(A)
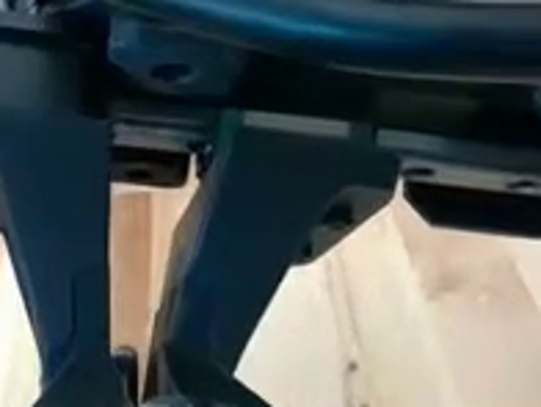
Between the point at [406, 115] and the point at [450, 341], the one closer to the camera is the point at [406, 115].
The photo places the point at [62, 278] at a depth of 142 millimetres.
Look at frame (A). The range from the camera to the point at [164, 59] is 147 millimetres.
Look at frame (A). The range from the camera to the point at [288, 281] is 470 millimetres.
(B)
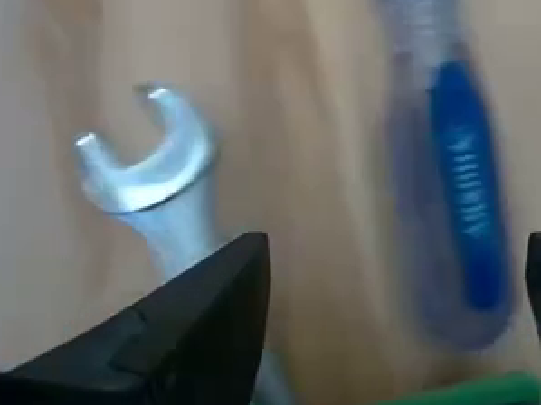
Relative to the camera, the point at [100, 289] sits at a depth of 135 millimetres.
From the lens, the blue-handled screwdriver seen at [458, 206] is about 121 millimetres away.
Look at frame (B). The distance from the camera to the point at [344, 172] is 143 millimetres.
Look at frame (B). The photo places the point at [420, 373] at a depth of 134 millimetres.
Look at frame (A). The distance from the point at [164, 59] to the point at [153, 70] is 3 millimetres.
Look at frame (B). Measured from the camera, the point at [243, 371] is 91 millimetres away.
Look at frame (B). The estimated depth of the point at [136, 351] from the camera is 66 millimetres.
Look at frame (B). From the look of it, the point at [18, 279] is 134 millimetres from the camera.
